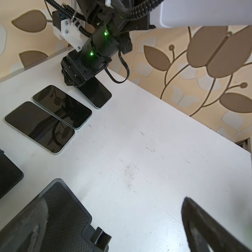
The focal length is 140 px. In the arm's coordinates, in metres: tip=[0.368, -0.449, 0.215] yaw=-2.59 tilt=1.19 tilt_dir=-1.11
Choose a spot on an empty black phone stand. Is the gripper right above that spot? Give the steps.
Empty black phone stand: at (64, 218)
Spot straight below the gripper: (96, 228)
Error right in the image ≈ -0.038 m
Error up in the image ≈ 0.006 m
Image right, in the arm's axes = (cos(yaw), sin(yaw)) = (cos(-2.59), sin(-2.59)) = (-0.852, -0.524)
Image up, in the arm's axes = (-sin(yaw), cos(yaw)) = (0.524, -0.852)
Move = error right × image right + error up × image up = -0.038 × (-0.852, -0.524) + 0.006 × (0.524, -0.852) = (0.036, 0.015) m
New position = tip + move = (0.368, -0.449) + (0.036, 0.015) = (0.404, -0.434) m
Length of the move = √(0.036² + 0.015²) = 0.039 m
Lined up (within 0.02 m)? 0.039 ≥ 0.02, so no
